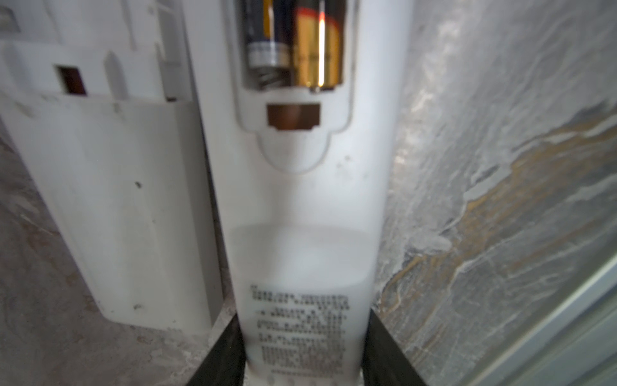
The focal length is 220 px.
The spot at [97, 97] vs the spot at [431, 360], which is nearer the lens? The spot at [97, 97].
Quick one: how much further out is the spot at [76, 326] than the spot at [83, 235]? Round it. 6 cm.
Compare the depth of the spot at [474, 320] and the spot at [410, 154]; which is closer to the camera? The spot at [410, 154].
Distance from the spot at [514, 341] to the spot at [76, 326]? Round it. 24 cm.
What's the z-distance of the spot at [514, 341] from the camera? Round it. 10 cm.
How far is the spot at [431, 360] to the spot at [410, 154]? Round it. 11 cm.
